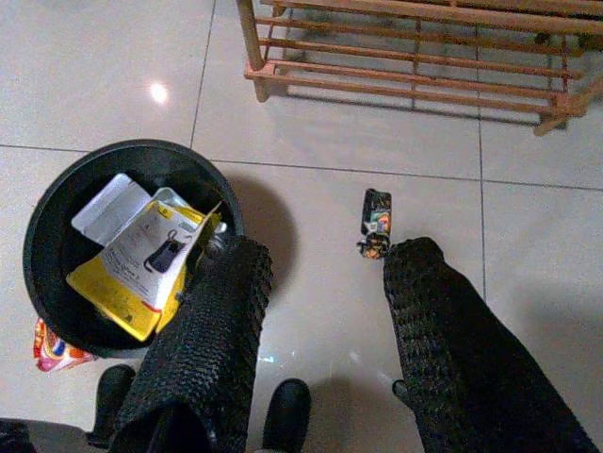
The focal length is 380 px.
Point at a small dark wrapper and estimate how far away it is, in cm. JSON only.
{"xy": [375, 223], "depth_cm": 66.0}
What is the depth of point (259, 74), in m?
0.648
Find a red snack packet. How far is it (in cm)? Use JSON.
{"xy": [53, 347], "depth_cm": 63.2}
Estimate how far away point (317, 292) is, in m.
0.665
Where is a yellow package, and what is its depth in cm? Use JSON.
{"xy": [151, 265], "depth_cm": 48.2}
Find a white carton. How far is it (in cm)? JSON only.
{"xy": [108, 207], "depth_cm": 51.5}
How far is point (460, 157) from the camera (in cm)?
70.6
